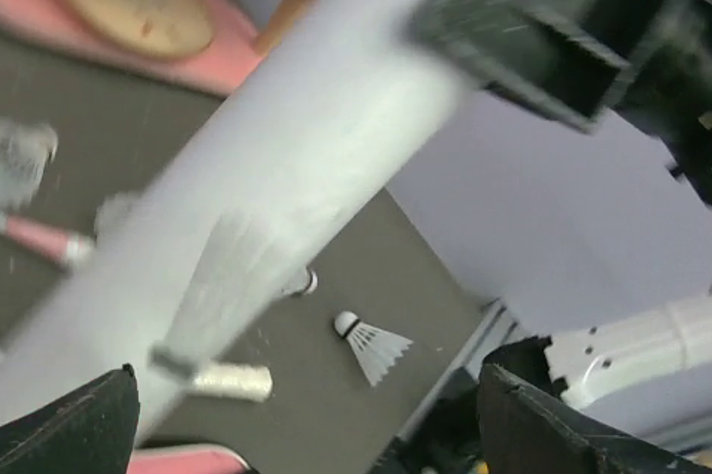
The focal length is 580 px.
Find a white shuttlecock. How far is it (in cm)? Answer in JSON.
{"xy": [377, 348], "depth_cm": 60.6}
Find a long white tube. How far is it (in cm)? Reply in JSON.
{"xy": [347, 99], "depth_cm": 19.4}
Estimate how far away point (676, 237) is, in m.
0.738
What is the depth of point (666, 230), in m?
0.741
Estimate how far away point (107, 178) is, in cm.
52.3
